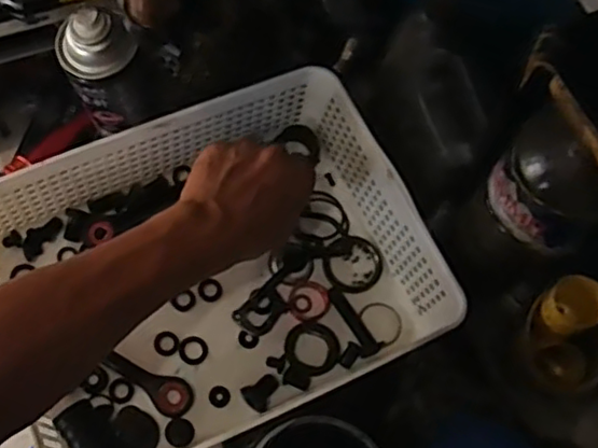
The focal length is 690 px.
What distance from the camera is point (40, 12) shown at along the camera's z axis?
0.59 meters

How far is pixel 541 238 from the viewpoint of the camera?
1.461ft

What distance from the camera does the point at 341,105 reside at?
0.59 meters

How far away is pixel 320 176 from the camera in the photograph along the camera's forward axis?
2.101 feet

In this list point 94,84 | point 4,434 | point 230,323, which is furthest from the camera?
point 230,323

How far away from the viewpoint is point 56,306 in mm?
373

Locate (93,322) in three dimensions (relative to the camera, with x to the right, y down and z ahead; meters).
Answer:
(-0.124, 0.059, 0.397)

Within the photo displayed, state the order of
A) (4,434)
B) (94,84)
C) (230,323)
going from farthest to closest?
(230,323) > (94,84) > (4,434)

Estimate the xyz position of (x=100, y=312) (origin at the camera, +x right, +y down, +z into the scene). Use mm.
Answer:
(-119, 53, 397)

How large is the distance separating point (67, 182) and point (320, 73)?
0.23 m

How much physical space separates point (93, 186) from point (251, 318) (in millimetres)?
178

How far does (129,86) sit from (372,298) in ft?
0.89

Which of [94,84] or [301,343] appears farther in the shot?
[301,343]

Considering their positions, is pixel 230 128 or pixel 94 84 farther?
pixel 230 128

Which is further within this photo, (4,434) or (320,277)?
(320,277)

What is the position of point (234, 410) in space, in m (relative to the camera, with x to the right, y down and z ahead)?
(-0.053, 0.150, 0.541)

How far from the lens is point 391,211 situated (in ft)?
1.89

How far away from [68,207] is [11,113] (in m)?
0.13

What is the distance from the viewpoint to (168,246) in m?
0.44

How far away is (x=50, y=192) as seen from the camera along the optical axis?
55.1 centimetres

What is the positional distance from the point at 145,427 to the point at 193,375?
0.184 feet

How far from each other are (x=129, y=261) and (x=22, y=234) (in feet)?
0.65

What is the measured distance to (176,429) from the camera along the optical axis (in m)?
0.53
